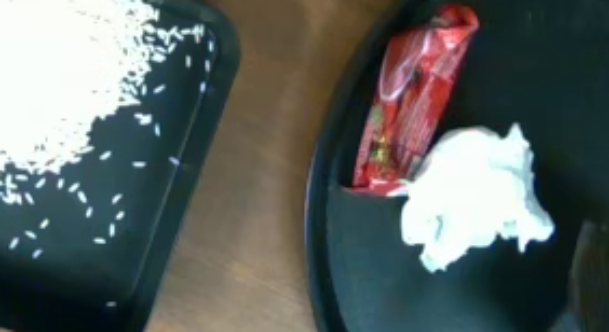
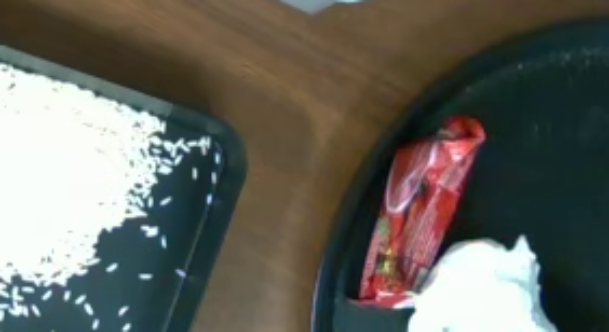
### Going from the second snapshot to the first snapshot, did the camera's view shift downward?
yes

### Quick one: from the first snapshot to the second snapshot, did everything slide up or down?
down

